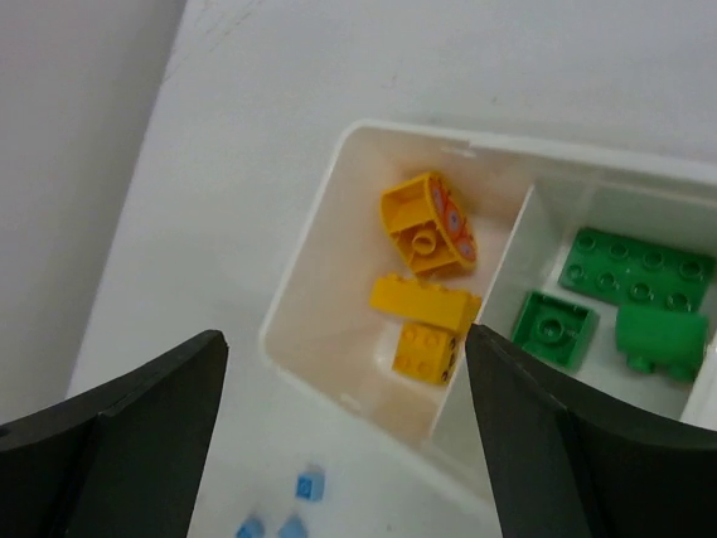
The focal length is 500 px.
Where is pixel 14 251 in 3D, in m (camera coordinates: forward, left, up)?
(0.598, 0.415, 0.021)

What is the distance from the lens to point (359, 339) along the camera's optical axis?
1.043 feet

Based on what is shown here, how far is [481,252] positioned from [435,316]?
0.056 m

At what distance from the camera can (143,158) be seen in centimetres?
61.4

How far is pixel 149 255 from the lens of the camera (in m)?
0.547

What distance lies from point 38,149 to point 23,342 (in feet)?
0.783

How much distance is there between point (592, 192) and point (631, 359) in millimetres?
75

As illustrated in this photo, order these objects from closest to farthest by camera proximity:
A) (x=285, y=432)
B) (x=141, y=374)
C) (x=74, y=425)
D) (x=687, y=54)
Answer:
(x=74, y=425)
(x=141, y=374)
(x=687, y=54)
(x=285, y=432)

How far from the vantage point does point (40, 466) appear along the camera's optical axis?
0.215 feet

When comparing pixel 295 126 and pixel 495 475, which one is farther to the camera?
pixel 295 126

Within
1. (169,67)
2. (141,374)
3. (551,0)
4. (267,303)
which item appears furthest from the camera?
(169,67)

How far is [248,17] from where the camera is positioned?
54.5 cm

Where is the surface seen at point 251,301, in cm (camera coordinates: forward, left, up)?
(42.5, 9.1, -2.8)

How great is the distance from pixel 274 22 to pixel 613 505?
0.545 m

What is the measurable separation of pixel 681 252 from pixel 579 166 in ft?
0.263

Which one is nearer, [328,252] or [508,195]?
[508,195]

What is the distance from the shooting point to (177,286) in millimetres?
499

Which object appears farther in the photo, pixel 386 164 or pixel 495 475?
pixel 386 164

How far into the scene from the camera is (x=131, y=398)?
9.3cm

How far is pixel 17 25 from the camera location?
0.573m

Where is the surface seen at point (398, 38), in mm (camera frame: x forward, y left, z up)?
(396, -32, 184)

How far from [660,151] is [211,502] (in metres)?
0.397

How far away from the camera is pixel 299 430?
359 millimetres
